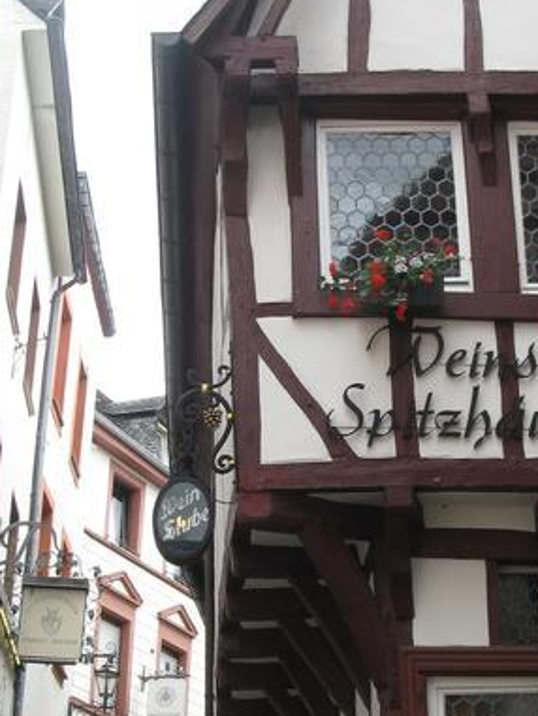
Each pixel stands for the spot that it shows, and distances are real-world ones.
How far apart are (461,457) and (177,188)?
4.54 m

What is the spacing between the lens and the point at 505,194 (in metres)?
12.3

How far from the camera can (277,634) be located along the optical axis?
1429 centimetres

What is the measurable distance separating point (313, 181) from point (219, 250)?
2683 mm

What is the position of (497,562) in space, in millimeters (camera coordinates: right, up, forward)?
(1427, -1281, 11613)

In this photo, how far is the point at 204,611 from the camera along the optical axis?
21845mm

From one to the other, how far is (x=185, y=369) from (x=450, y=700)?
24.7 ft

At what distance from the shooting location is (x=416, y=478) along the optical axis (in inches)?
448

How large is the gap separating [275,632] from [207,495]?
2.19m

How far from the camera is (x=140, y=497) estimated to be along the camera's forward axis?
37390mm

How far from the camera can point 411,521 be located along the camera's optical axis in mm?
11454

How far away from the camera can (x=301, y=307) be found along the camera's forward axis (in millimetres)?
11960

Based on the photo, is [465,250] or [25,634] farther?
[25,634]

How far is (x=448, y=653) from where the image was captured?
11254 mm

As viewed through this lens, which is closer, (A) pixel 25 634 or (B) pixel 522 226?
(B) pixel 522 226

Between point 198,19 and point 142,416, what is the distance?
26889 millimetres

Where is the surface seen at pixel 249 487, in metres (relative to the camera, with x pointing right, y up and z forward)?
(-0.12, -0.80, 11.52)

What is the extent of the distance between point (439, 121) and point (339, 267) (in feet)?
4.44

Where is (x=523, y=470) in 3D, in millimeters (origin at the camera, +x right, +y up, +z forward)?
(1565, -693, 11432)

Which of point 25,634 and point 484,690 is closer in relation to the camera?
point 484,690

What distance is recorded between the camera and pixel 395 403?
1167 centimetres
